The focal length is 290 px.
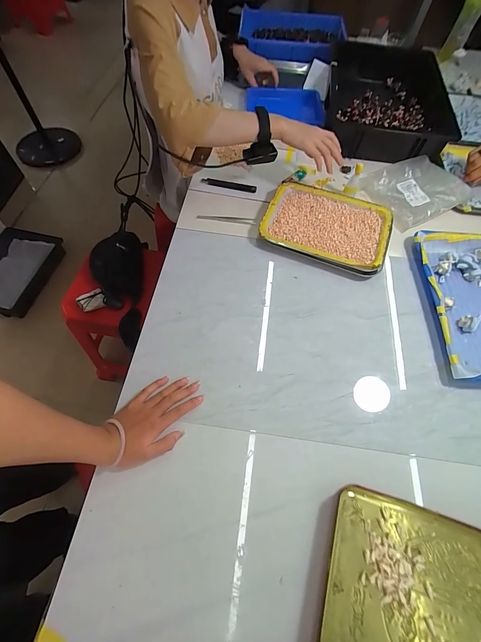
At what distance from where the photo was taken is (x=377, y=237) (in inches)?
23.80

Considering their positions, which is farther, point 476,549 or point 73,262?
point 73,262

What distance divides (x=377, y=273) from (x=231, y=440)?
420 mm

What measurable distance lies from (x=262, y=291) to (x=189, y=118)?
0.337 metres

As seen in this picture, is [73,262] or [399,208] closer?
[399,208]

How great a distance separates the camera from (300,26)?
3.250 ft

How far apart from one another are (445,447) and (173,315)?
49.0cm

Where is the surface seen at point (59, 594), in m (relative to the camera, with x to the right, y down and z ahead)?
(-0.216, 0.326, 0.350)

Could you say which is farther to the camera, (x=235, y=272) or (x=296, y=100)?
(x=296, y=100)

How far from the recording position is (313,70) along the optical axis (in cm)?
83.1

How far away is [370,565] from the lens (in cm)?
36.4

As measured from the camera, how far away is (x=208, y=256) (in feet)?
2.002

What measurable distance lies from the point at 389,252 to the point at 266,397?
1.353 feet

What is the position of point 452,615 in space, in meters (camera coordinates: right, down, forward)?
(0.251, 0.348, 0.349)

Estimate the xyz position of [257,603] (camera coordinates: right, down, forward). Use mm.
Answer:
(21, 345, 359)

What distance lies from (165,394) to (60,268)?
1.304 metres

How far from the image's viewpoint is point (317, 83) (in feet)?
2.806

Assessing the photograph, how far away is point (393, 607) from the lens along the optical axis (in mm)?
348

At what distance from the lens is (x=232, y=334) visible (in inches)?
20.69

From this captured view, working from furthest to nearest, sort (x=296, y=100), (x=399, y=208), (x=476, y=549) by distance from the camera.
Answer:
(x=296, y=100) → (x=399, y=208) → (x=476, y=549)

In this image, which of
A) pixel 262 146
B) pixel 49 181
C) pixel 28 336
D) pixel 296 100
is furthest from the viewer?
pixel 49 181

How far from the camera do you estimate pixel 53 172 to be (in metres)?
1.765

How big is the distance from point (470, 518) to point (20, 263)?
1.832m
